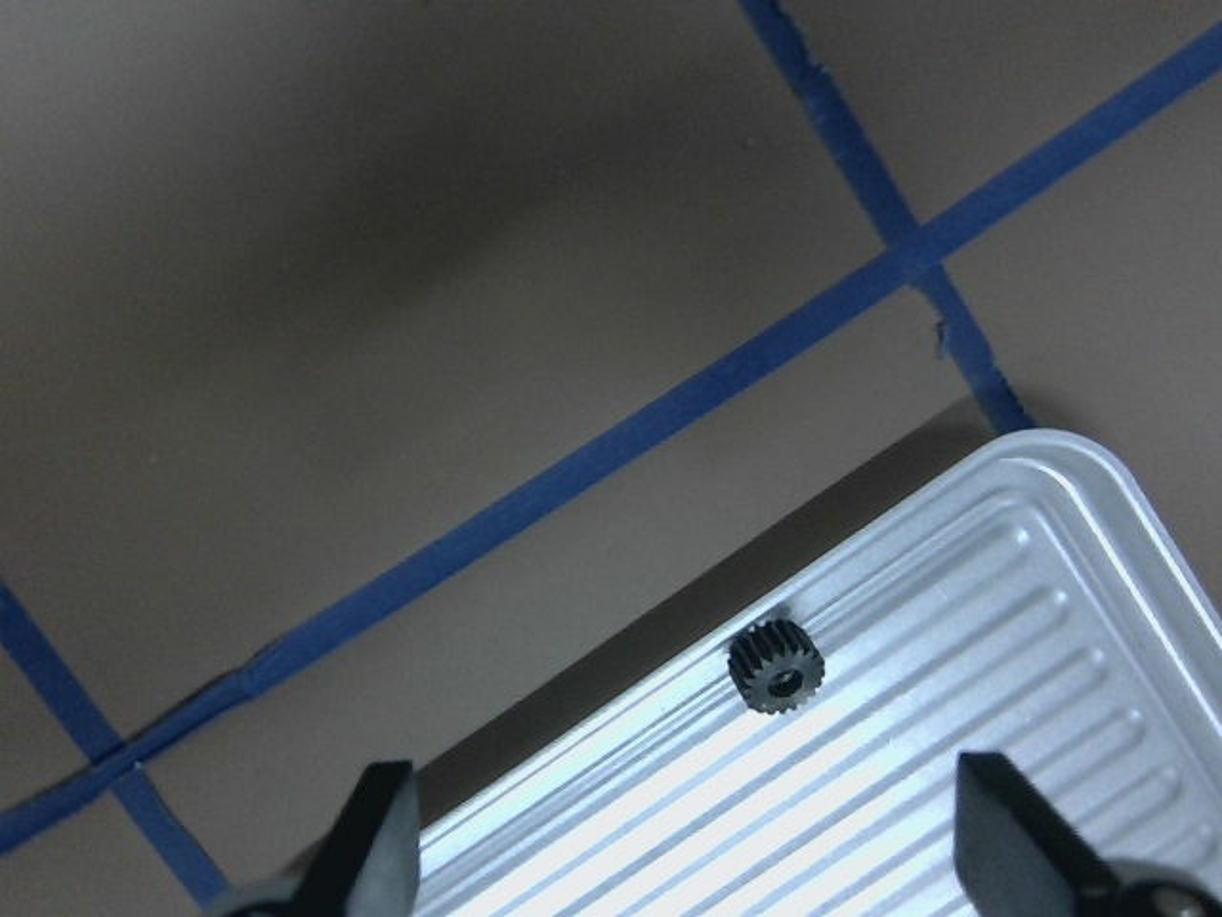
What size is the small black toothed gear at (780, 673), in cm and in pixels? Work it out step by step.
Actual size ≈ 2.2 cm
Edges: (750, 626), (799, 704)
Apparent size = √((799 - 750)² + (704 - 626)²) = 92 px
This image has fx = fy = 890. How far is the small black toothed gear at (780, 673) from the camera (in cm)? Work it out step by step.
Distance from the camera = focal length · actual size / apparent size = 890 · 2.2 / 92 = 21.3 cm
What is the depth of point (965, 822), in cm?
14.1
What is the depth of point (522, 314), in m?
0.22
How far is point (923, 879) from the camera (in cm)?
23.7
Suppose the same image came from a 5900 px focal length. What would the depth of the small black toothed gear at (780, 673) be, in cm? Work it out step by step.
Distance from the camera = focal length · actual size / apparent size = 5900 · 2.2 / 92 = 141.1 cm
